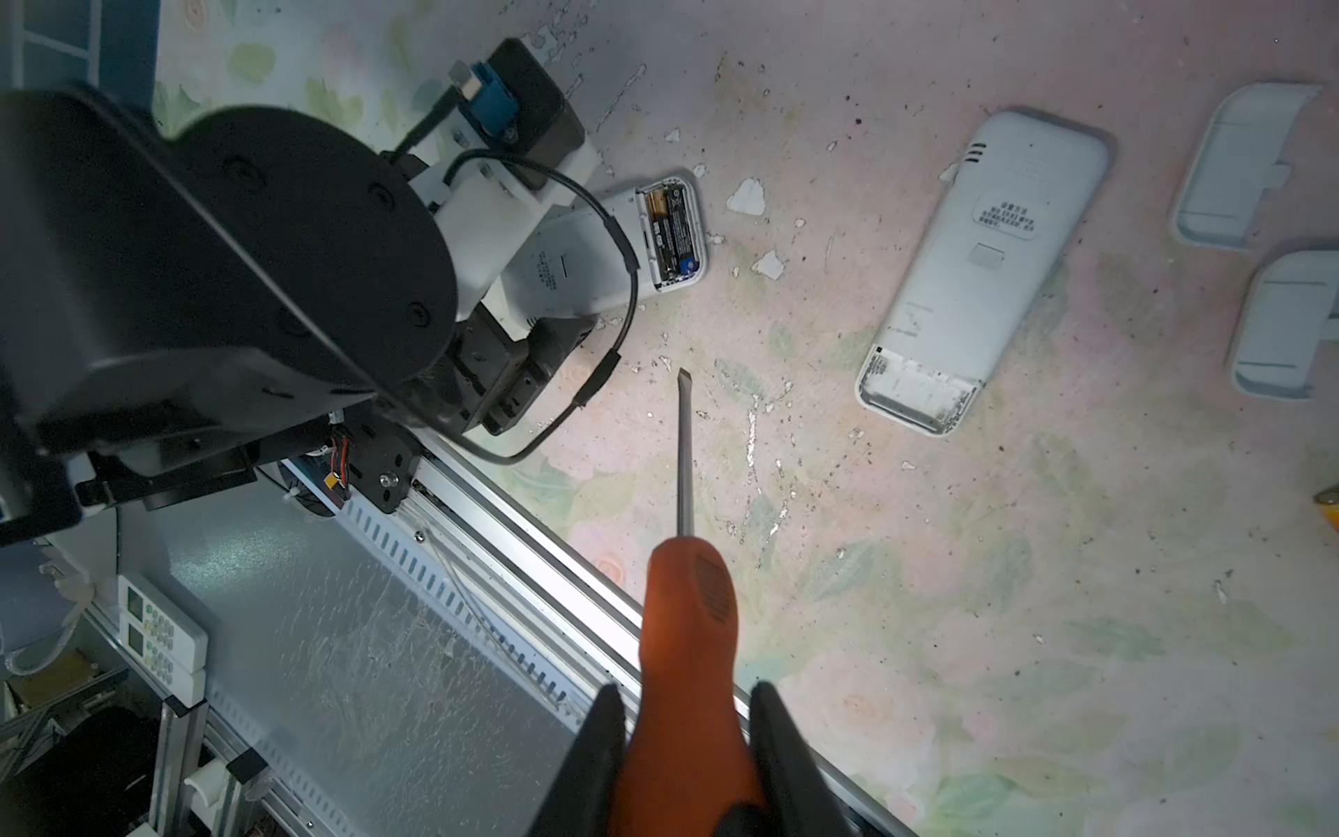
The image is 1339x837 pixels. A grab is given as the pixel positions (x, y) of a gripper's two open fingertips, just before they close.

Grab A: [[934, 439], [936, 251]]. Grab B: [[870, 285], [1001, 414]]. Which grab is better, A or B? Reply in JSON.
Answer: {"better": "B", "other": "finger_hits_object"}

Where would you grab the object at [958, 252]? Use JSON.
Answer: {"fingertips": [[886, 261], [1045, 318]]}

